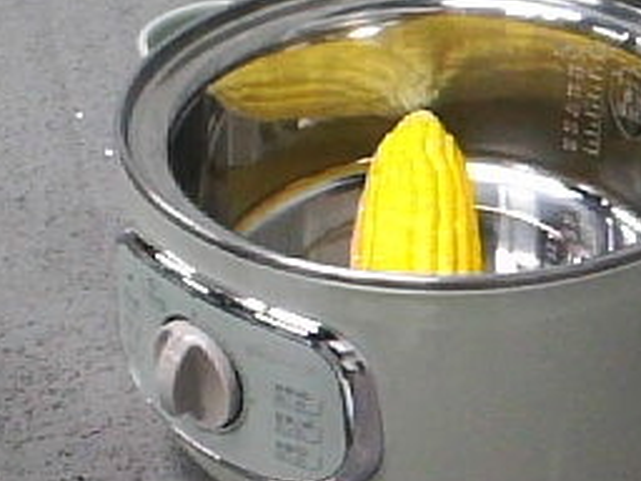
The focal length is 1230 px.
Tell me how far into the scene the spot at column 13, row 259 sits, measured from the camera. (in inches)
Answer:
24.3 inches
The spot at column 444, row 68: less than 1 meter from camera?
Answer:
yes
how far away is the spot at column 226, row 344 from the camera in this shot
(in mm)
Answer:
389 millimeters
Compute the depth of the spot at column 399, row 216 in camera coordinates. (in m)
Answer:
0.461 meters
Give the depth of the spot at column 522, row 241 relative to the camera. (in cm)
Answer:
52.4 centimeters
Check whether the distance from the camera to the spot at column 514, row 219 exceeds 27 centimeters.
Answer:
yes
